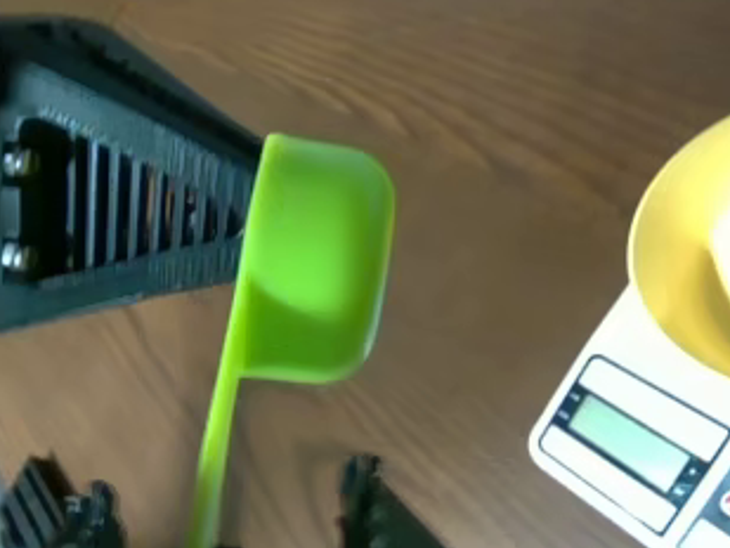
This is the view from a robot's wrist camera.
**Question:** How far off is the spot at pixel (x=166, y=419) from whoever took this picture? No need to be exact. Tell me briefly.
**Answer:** 58 centimeters, roughly.

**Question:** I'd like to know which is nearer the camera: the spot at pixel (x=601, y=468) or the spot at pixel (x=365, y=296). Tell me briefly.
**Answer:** The spot at pixel (x=365, y=296) is the nearer one.

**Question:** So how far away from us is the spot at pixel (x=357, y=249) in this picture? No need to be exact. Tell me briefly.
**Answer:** Maybe 13 centimeters.

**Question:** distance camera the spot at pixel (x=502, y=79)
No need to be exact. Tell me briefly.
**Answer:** About 52 centimeters.

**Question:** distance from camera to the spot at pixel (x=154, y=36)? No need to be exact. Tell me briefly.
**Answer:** Maybe 81 centimeters.

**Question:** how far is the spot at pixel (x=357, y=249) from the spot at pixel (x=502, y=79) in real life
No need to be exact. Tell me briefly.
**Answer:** Just about 42 centimeters.

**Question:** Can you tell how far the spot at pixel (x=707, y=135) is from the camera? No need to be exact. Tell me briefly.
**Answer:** About 34 centimeters from the camera.

